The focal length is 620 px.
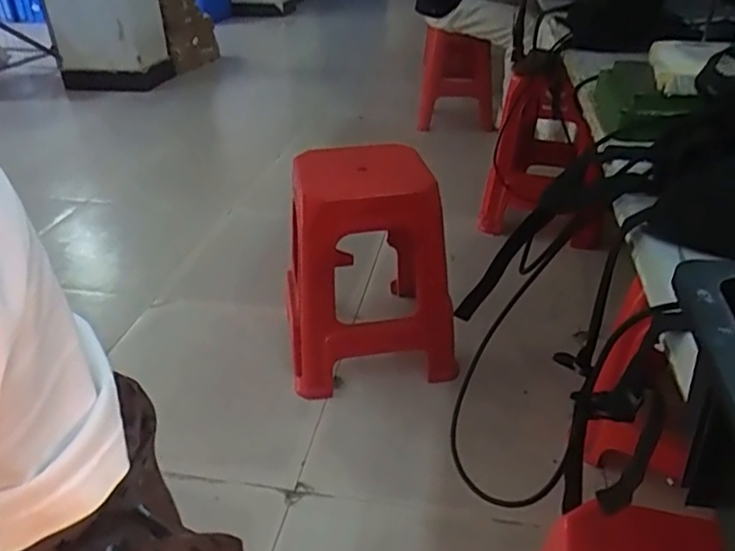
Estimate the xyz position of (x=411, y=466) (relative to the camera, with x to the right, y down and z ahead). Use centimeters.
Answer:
(8.7, 37.4, 120.5)

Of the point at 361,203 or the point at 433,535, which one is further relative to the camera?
the point at 361,203

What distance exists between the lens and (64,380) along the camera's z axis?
265 millimetres

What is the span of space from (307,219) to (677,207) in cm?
79.3

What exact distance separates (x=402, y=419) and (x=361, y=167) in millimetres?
556

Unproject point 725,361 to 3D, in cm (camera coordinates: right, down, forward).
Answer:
(14.7, 3.5, 25.2)

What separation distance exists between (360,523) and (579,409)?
30.17 inches

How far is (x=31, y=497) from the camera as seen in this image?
0.25 metres

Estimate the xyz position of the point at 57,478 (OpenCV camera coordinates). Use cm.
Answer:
(-13.2, 8.6, 26.1)

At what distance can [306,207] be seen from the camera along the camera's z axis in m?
1.23

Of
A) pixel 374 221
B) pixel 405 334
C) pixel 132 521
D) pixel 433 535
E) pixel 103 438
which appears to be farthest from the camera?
pixel 405 334

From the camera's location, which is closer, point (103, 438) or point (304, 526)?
point (103, 438)

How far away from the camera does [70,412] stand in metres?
0.27

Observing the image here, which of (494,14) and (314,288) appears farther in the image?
(494,14)

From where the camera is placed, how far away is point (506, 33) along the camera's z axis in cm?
212.4

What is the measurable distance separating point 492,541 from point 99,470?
3.072 ft

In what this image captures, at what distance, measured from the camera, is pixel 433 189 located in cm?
130.0

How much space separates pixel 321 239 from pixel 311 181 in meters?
0.13

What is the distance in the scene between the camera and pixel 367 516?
45.07 inches

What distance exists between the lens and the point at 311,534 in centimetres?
112.4

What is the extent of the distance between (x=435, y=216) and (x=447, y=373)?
1.176 feet

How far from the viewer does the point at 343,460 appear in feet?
4.13

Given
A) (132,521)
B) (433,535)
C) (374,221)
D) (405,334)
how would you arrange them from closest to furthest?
1. (132,521)
2. (433,535)
3. (374,221)
4. (405,334)
